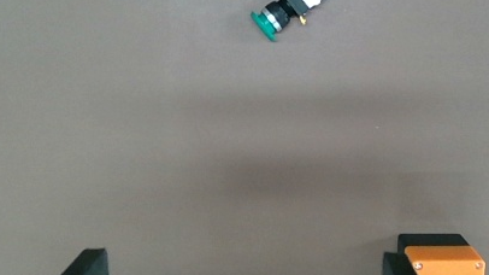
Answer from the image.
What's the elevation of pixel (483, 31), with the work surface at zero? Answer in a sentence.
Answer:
Pixel (483, 31) is 0.0in above the work surface.
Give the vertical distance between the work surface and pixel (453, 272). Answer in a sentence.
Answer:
Measured up from the work surface, pixel (453, 272) is at 2.5in.
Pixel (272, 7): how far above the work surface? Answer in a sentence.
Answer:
Pixel (272, 7) is 0.8in above the work surface.
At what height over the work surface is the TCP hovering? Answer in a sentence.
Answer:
To bring its tips level with the work surface, the hand must descend 14.3in.
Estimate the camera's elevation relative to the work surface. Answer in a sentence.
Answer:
The camera is 20.3in above the work surface.
